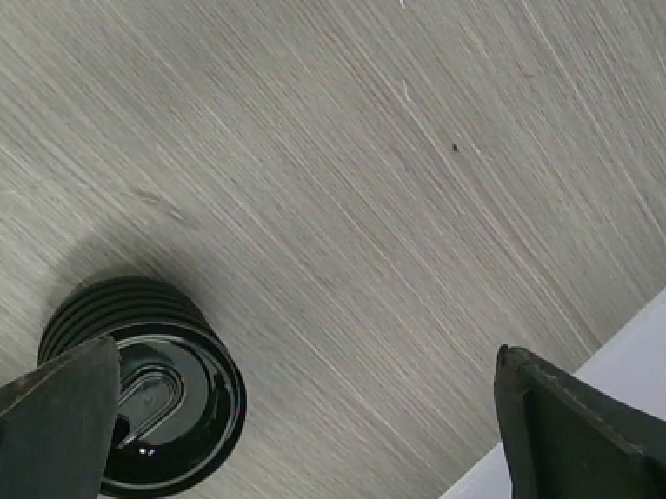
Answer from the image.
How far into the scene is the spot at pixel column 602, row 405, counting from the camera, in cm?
10cm
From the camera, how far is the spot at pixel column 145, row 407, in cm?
32cm
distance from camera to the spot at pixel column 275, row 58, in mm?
359mm
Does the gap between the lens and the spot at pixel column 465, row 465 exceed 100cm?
nope
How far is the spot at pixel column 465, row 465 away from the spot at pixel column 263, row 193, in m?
0.25m
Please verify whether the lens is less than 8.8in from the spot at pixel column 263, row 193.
nope
